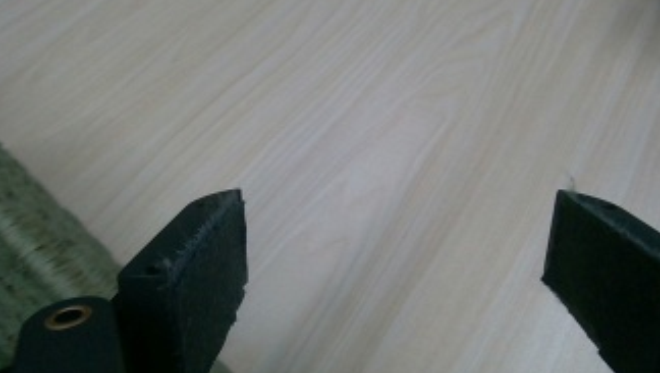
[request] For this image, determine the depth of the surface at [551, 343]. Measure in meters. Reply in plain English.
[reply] The surface at [551, 343] sits about 0.227 metres away.
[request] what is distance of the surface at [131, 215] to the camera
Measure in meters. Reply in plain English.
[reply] Close to 0.272 metres.
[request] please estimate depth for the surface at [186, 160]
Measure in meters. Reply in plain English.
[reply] Estimated at 0.290 metres.
